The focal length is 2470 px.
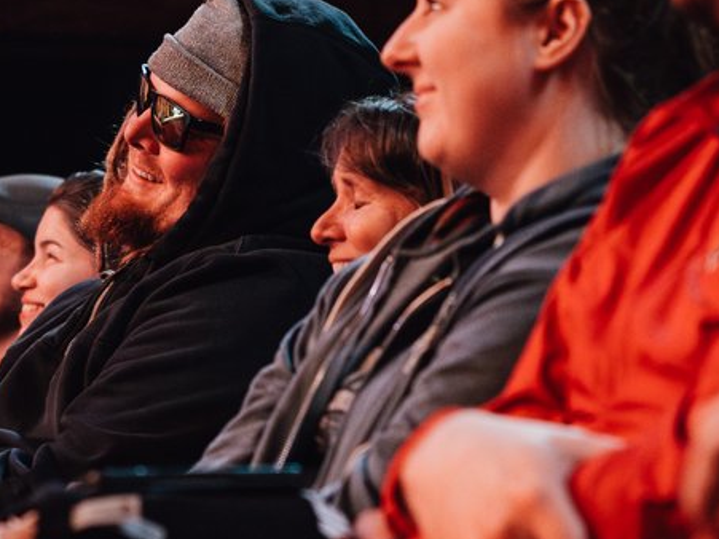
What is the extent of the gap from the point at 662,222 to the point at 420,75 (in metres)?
0.50

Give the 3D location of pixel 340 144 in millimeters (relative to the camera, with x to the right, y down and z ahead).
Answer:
(-25, -162, 3204)

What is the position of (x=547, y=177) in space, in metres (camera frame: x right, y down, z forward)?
(0.18, -0.09, 2.39)

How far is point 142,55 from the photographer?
25.2 ft

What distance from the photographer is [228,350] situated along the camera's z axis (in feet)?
10.2

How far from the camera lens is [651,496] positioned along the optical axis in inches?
66.4

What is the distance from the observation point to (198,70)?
3387mm

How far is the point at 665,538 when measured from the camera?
1.70m

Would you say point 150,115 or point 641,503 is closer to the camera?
point 641,503

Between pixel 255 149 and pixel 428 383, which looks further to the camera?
pixel 255 149

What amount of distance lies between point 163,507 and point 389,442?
0.33m

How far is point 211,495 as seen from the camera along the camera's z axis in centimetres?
198

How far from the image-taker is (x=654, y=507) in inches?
66.5

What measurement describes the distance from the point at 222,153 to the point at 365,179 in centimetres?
23

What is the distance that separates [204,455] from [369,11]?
5.26 metres

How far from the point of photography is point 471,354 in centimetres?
223

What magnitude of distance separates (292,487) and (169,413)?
0.97 metres

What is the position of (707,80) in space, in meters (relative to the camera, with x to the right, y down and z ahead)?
(0.28, -0.15, 2.00)

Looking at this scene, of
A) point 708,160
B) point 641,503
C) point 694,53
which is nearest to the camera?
point 641,503

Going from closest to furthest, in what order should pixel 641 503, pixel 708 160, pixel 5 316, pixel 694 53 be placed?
pixel 641 503 → pixel 708 160 → pixel 694 53 → pixel 5 316

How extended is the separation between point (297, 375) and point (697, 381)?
75cm

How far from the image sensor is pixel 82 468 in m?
3.07

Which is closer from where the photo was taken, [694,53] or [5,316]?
[694,53]
